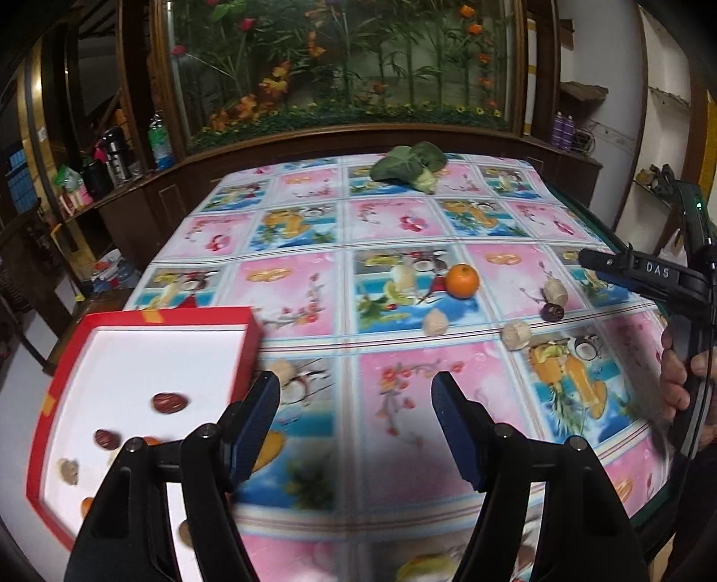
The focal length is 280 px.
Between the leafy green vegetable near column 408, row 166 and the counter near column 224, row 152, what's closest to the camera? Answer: the leafy green vegetable
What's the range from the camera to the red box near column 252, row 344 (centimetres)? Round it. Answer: 21 centimetres
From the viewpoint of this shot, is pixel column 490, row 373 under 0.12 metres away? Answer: no
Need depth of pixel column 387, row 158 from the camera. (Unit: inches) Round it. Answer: 18 inches
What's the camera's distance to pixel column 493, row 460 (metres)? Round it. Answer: 0.06 metres
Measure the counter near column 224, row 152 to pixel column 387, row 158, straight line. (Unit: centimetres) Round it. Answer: 104 centimetres
